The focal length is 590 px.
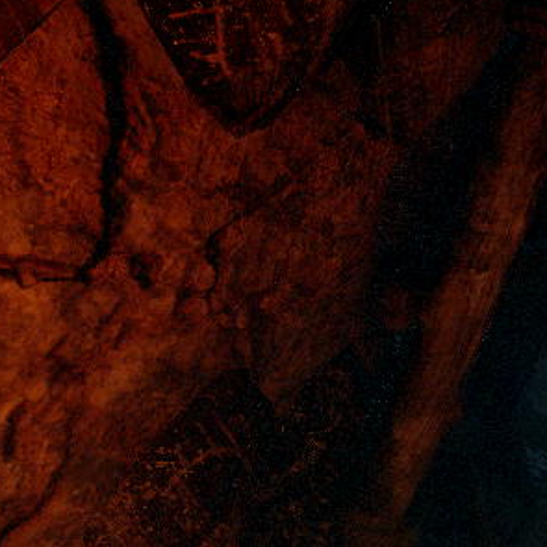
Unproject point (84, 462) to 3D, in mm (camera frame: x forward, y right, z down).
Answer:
(3036, -902, 913)

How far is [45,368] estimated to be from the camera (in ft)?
8.37

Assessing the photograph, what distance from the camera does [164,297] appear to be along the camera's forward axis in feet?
9.37

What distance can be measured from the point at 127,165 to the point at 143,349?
1016 mm

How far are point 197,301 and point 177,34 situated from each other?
131 centimetres

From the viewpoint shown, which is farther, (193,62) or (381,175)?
(381,175)

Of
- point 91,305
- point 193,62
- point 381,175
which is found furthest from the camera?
point 381,175

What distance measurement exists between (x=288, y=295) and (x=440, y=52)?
151 cm

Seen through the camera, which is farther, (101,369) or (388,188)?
(388,188)

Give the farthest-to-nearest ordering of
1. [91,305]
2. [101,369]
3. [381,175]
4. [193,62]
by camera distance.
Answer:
[381,175] → [101,369] → [91,305] → [193,62]

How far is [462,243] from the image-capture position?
9.34ft

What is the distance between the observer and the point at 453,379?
126 inches

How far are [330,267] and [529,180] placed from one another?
4.06 feet

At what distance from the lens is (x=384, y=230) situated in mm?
3482

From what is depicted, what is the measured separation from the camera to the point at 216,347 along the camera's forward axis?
3.24 meters

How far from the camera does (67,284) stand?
7.88 ft

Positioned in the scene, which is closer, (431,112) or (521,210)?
(521,210)

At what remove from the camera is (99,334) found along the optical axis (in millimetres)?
2700

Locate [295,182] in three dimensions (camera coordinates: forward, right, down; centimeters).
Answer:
(290, 12, -45)

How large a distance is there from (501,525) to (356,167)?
3.82 metres

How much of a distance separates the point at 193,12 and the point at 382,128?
1.25 m

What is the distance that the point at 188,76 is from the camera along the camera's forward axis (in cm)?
228

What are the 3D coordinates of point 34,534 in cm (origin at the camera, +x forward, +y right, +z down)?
(306, -114, 126)
